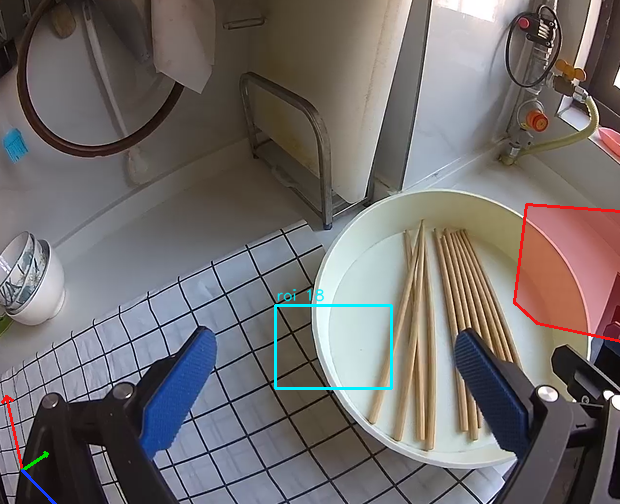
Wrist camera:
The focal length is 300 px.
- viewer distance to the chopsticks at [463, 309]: 28.2 centimetres
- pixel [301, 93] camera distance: 29.4 centimetres
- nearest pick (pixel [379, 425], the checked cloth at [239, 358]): Pixel [379, 425]
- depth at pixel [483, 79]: 30.2 centimetres
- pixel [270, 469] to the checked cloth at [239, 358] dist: 12.3 centimetres
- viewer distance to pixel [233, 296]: 33.8 centimetres
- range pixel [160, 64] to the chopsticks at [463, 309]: 42.1 centimetres
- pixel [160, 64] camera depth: 24.4 centimetres
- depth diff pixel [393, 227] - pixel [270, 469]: 11.2 centimetres
